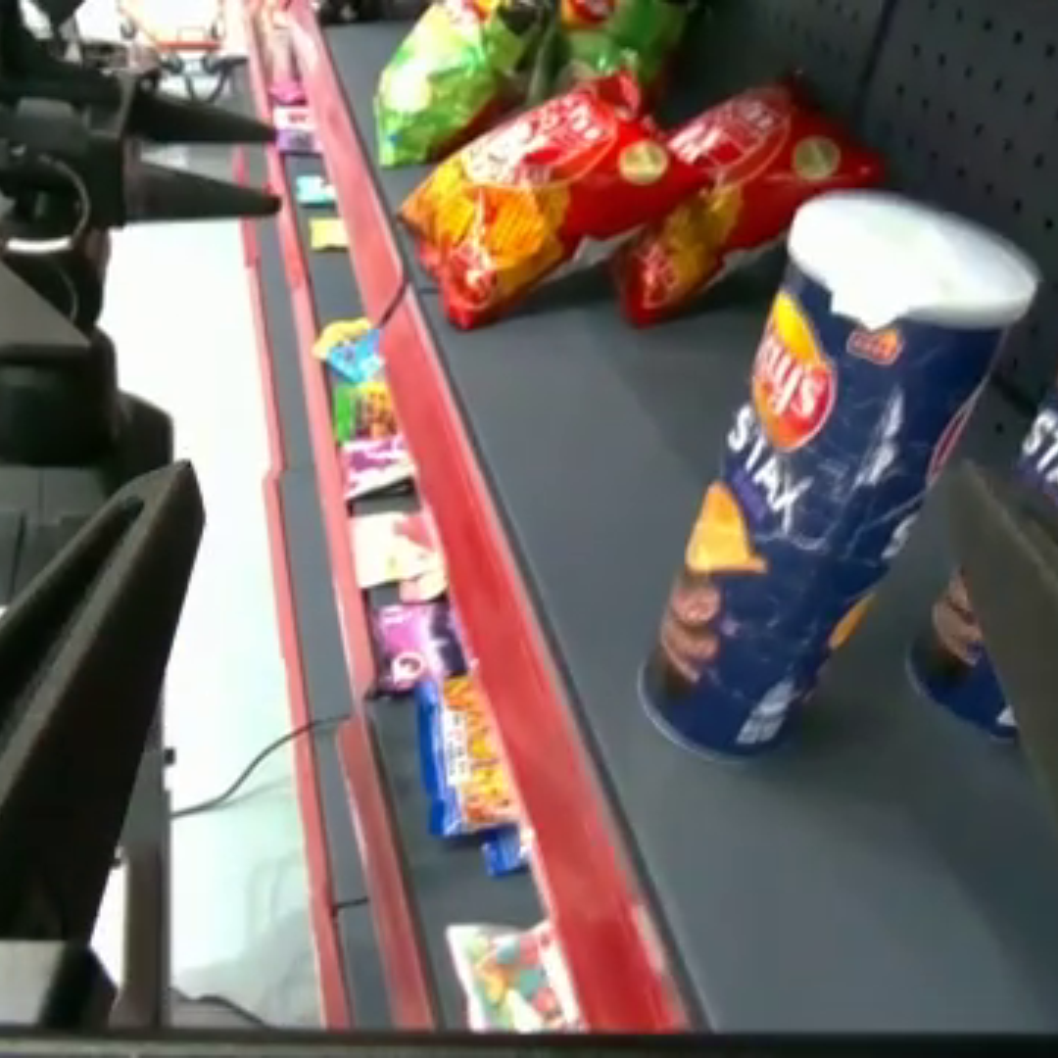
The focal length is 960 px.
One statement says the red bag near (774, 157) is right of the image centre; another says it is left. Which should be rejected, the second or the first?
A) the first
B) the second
B
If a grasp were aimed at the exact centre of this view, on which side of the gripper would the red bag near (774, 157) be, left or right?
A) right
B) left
A
